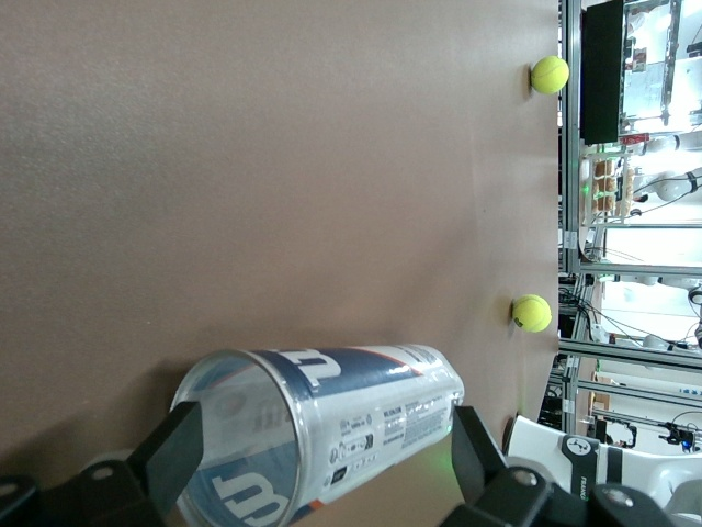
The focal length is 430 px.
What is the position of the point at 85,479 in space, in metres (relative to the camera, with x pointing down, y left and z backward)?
(0.052, 0.066, -0.104)

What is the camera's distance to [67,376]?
150 mm

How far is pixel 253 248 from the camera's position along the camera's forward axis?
8.88 inches

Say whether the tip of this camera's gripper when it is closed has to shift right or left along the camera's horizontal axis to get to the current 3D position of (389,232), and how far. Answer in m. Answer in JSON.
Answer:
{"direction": "right", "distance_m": 0.040}

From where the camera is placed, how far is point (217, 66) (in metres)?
0.200

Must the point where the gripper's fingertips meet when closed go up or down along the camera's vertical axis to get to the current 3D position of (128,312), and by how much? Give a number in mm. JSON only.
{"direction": "up", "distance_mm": 45}

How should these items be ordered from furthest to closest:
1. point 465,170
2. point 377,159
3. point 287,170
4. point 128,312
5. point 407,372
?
1. point 465,170
2. point 377,159
3. point 287,170
4. point 407,372
5. point 128,312

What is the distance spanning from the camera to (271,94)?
23.1cm

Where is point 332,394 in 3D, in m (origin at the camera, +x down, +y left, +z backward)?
(0.051, 0.009, -0.172)

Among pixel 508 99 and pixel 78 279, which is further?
pixel 508 99

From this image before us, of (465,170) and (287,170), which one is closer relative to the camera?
(287,170)

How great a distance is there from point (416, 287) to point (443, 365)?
152 millimetres

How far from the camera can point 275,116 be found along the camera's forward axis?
0.235 meters

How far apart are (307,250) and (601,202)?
2.033 m

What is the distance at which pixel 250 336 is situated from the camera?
22.6 cm

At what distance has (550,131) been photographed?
1.059 metres

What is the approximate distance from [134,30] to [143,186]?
60 mm

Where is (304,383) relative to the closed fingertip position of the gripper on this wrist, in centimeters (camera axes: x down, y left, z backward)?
(-1.8, 0.9, 0.0)

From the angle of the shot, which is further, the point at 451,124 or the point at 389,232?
the point at 451,124

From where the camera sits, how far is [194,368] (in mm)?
177

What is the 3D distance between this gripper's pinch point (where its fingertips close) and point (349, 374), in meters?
0.030

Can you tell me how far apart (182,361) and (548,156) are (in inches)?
42.90

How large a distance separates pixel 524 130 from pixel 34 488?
86.8 cm

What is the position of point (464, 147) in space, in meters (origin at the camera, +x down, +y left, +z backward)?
(-0.145, -0.132, -0.509)

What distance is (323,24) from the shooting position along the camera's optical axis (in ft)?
0.876

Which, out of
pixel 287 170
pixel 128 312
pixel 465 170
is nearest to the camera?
pixel 128 312

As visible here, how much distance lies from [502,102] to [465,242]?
274 mm
